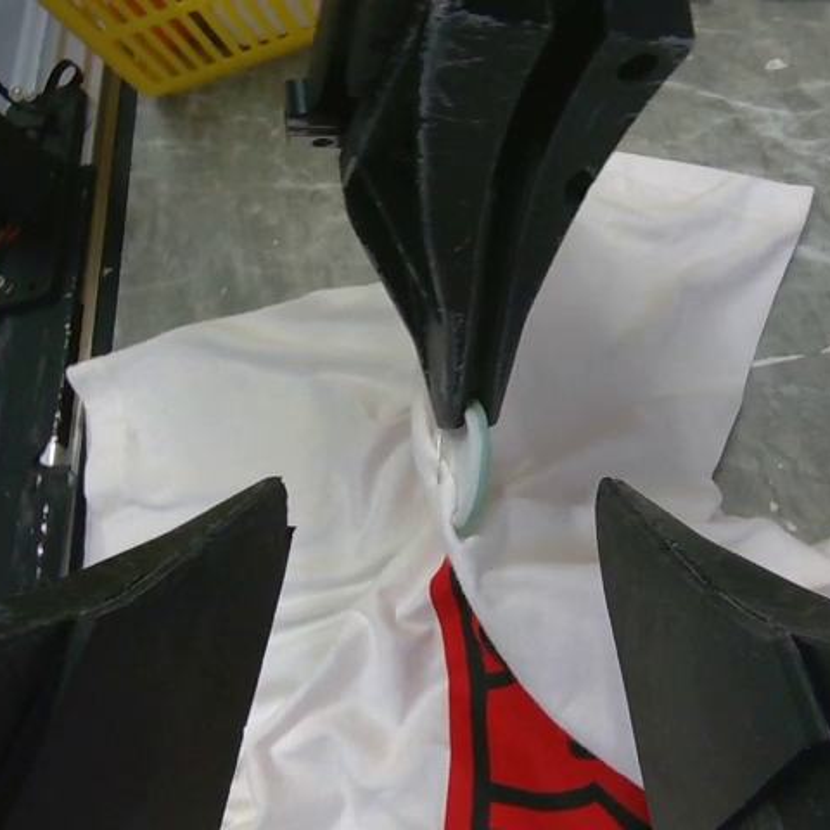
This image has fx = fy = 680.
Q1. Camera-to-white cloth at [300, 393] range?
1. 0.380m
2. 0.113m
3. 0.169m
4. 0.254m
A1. 1

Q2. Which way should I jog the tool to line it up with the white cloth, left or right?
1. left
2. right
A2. 1

